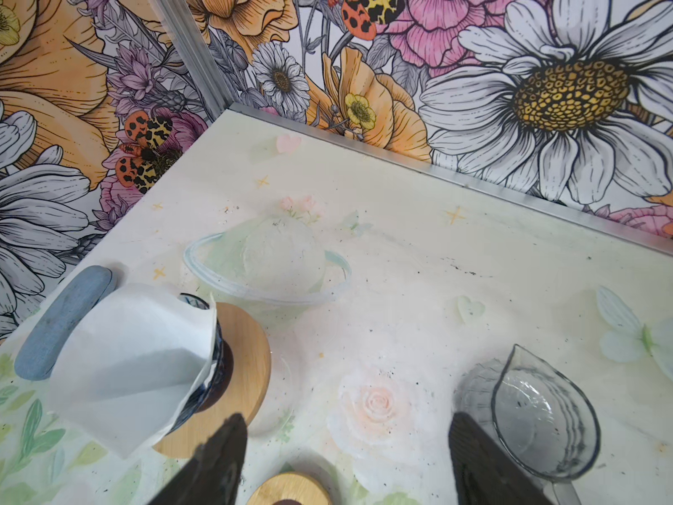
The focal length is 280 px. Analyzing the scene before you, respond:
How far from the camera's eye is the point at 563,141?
1.154 feet

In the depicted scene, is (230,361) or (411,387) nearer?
(230,361)

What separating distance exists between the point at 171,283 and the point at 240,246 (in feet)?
0.380

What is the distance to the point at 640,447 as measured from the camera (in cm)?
25.8

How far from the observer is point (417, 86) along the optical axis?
1.338 ft

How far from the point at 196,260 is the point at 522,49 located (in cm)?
50.1

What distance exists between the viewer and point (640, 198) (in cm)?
34.9

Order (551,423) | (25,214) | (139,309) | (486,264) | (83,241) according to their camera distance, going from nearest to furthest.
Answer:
(139,309), (551,423), (486,264), (25,214), (83,241)

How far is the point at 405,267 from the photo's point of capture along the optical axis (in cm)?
39.2

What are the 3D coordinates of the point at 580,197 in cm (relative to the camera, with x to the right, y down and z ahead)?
(34.8, -7.3, 39.2)

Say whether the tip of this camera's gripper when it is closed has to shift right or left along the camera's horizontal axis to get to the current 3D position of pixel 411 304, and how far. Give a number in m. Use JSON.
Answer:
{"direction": "right", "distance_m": 0.096}

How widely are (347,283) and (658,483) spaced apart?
365 mm

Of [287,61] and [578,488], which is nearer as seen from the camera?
[578,488]

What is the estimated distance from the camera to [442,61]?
36.5 centimetres

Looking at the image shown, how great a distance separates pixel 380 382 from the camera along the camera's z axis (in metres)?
0.328

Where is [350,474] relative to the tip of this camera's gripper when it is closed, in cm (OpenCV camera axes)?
(1.2, 16.8, 20.0)

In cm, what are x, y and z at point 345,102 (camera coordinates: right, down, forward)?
(1.8, -24.2, 50.4)

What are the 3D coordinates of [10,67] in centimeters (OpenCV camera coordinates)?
(-43.9, -23.4, 41.8)

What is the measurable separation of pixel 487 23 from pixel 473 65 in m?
0.040

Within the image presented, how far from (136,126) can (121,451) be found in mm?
579

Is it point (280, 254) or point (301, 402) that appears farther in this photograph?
point (280, 254)

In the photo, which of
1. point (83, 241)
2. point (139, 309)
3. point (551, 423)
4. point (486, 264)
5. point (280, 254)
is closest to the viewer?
point (139, 309)

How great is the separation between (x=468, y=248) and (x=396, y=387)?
0.201m

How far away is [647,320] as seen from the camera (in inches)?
12.15

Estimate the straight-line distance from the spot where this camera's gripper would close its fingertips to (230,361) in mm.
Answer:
185

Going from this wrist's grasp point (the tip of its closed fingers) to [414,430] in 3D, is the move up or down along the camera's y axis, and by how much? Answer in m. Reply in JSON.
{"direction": "down", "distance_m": 0.129}

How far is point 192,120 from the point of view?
653 mm
